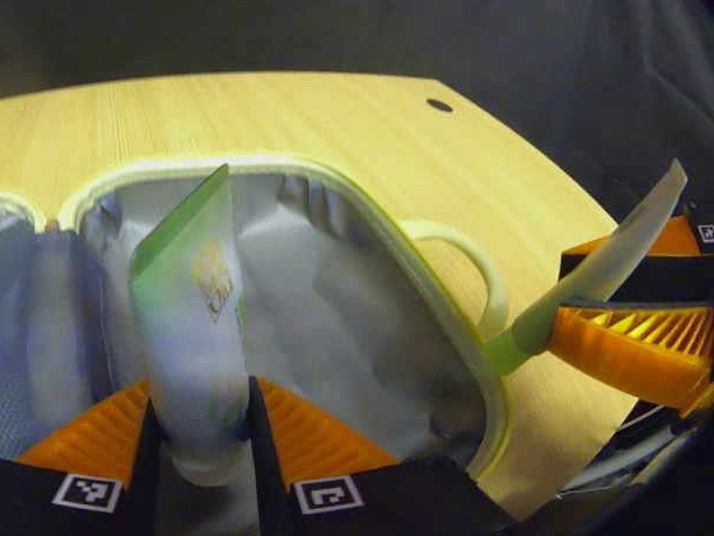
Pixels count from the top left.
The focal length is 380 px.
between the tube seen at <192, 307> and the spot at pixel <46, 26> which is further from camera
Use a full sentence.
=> Of the tube seen at <192, 307> and the spot at pixel <46, 26>, the one sitting further away is the spot at pixel <46, 26>.
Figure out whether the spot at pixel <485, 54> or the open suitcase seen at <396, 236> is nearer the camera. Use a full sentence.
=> From the camera's viewpoint, the closer of the open suitcase seen at <396, 236> and the spot at pixel <485, 54> is the open suitcase seen at <396, 236>.
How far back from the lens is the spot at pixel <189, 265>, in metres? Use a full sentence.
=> The spot at pixel <189, 265> has a depth from the camera of 0.086 metres.
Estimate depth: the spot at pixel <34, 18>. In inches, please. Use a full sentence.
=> The camera sees the spot at pixel <34, 18> at a depth of 9.8 inches.
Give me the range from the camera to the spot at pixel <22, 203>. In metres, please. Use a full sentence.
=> The distance between the lens and the spot at pixel <22, 203> is 0.181 metres.
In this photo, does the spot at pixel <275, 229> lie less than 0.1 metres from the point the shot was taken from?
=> no
